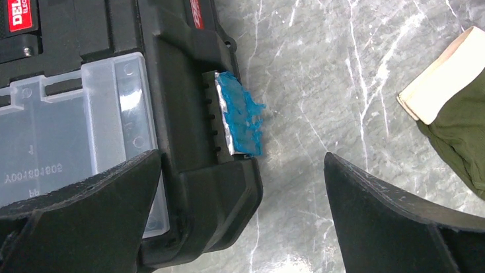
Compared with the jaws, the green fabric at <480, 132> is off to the right.
